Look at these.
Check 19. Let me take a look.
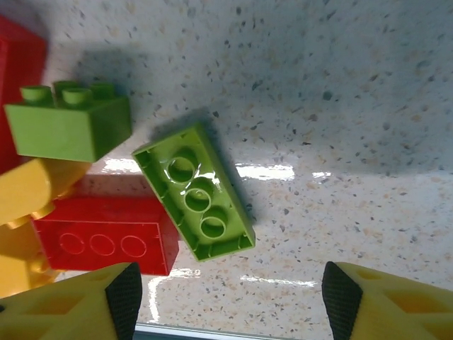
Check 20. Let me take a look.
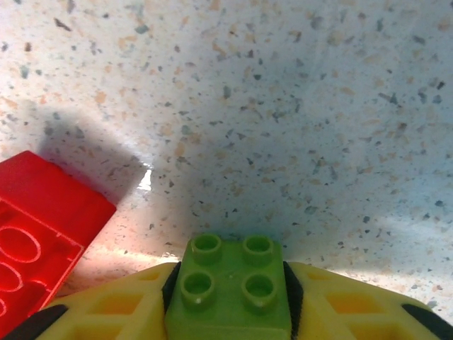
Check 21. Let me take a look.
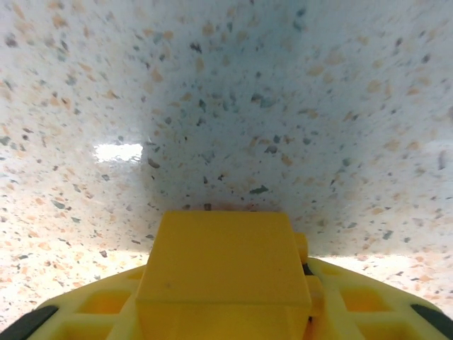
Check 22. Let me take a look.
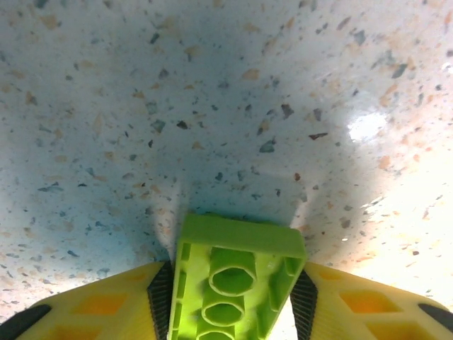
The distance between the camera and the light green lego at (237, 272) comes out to 0.078 metres.
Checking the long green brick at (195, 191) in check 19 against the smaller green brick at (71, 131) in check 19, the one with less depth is the smaller green brick.
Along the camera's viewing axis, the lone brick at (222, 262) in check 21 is 0.071 metres out.
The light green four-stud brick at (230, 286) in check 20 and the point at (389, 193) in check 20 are 0.054 metres apart.
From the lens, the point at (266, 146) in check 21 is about 0.081 metres away.
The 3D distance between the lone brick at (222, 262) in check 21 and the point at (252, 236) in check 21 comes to 0.013 metres.
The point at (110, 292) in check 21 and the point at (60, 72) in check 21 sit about 0.059 metres from each other.
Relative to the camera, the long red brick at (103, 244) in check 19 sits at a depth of 0.130 metres.
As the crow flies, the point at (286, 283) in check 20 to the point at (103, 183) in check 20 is 0.066 metres.
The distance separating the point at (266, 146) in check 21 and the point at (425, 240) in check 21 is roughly 0.067 metres.
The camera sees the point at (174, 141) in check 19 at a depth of 0.118 metres.
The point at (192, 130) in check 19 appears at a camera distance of 0.110 metres.
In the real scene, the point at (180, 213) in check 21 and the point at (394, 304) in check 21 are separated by 0.062 metres, point to point.
